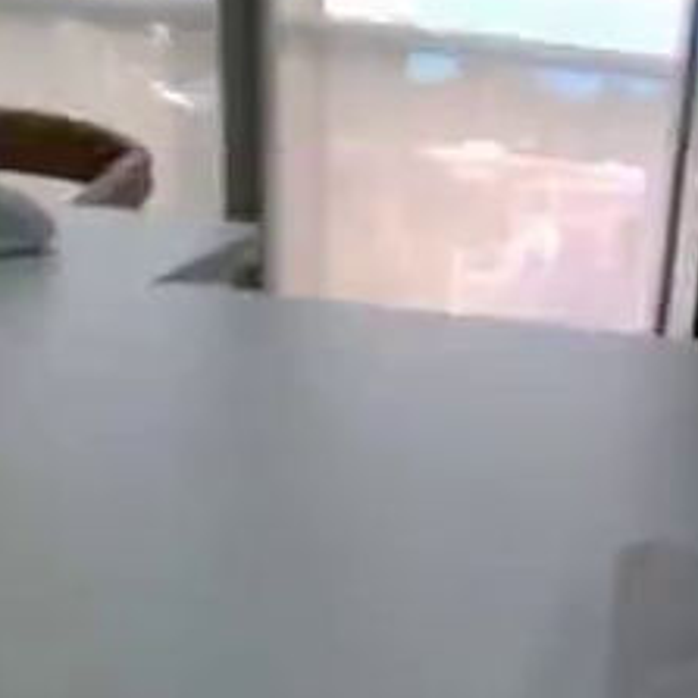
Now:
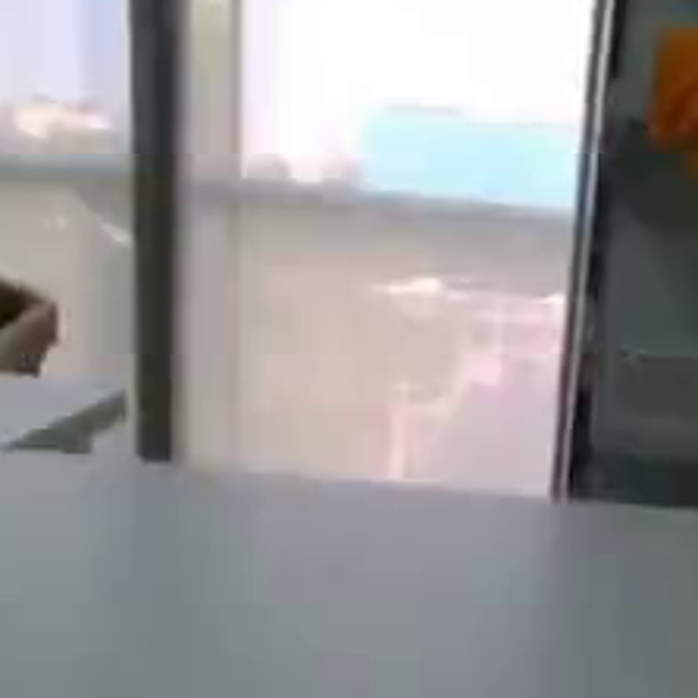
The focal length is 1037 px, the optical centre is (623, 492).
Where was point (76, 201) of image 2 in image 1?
[150, 45]
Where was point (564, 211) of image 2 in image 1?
[665, 55]
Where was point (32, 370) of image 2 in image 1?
[132, 215]
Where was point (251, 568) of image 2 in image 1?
[445, 404]
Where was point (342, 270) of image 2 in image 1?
[435, 115]
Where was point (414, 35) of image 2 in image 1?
out of view
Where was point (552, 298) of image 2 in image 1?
[653, 148]
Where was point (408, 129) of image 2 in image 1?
out of view
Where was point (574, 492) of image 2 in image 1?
out of view
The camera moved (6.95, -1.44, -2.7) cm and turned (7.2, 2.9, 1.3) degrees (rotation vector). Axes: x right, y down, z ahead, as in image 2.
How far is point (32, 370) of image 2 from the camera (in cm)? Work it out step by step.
Same point in image 1: (132, 215)
Lens distortion: small
Corrected for the turn = (132, 215) rotated by (-7.2, -2.9, -1.3) degrees = (75, 357)
Shift in x = 75 - 32 = 43 px
Pixels from centre = 75 - 623 = -548 px
Depth = (focal length * move right - pixels from centre * move ahead) / shift = (1037 * 6.95 - (-548) * (-2.7)) / 43 = (7207.15 - 1479.6) / 43 = 5727.55 / 43 = 133.2 cm
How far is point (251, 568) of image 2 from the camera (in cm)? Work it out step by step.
Same point in image 1: (445, 404)
Lens distortion: small
Corrected for the turn = (445, 404) rotated by (-7.2, -2.9, -1.3) degrees = (390, 539)
Shift in x = 390 - 251 = 139 px
Pixels from centre = 390 - 623 = -233 px
Depth = (focal length * move right - pixels from centre * move ahead) / shift = (1037 * 6.95 - (-233) * (-2.7)) / 139 = (7207.15 - 629.1) / 139 = 6578.05 / 139 = 47.3 cm
